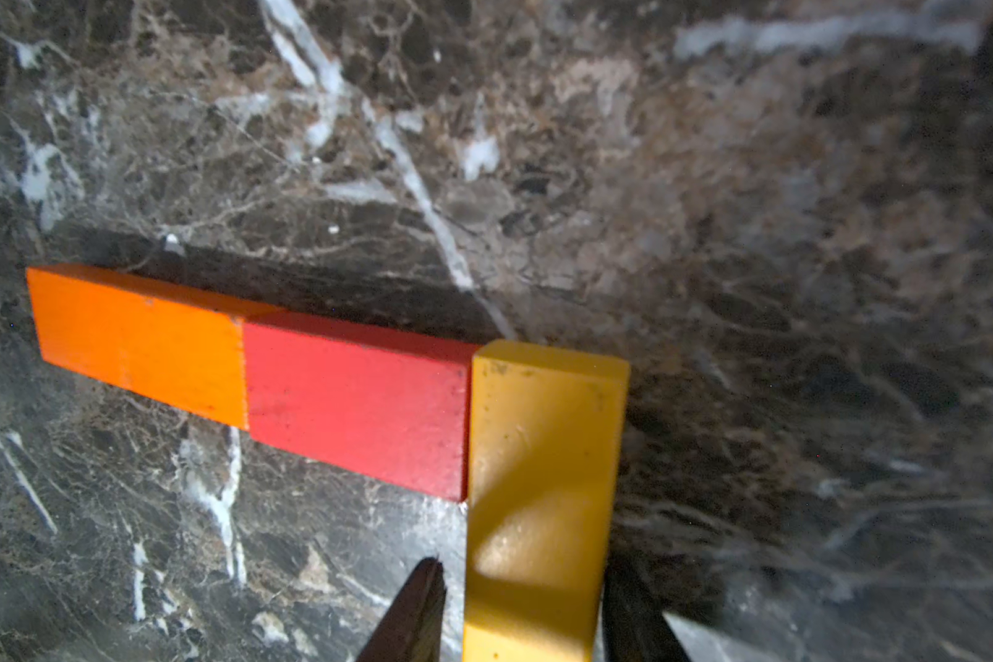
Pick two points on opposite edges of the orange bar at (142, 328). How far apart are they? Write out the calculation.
True size ≈ 3.2 cm
Edges: (125, 388), (156, 281)
Apparent size = √((156 - 125)² + (388 - 281)²) = 111 px
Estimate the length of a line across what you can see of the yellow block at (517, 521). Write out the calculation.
True size ≈ 2.8 cm
Edges: (468, 519), (609, 525)
Apparent size = √((609 - 468)² + (525 - 519)²) = 141 px
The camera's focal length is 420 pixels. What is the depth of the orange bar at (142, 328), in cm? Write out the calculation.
Depth = focal length × true size / apparent size = 420 × 3.2 / 111 = 12.1 cm
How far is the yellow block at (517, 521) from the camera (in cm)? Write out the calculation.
Depth = focal length × true size / apparent size = 420 × 2.8 / 141 = 8.3 cm
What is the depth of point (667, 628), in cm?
7.1
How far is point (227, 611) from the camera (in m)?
0.151
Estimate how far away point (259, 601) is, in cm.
14.3
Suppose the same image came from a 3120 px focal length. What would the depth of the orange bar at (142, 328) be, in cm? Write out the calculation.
Depth = focal length × true size / apparent size = 3120 × 3.2 / 111 = 89.9 cm
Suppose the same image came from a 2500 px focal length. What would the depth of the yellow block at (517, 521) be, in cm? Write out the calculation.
Depth = focal length × true size / apparent size = 2500 × 2.8 / 141 = 49.6 cm
